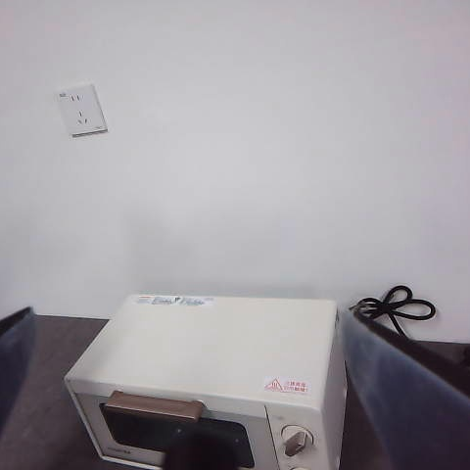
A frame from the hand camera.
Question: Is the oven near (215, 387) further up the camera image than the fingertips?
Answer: No

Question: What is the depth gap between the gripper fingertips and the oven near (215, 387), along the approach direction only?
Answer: Around 328 millimetres

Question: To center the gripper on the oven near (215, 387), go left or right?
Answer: Right

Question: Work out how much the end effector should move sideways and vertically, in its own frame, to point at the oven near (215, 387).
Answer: Right by 28 millimetres and down by 306 millimetres

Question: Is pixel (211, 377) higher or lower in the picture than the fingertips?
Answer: Lower

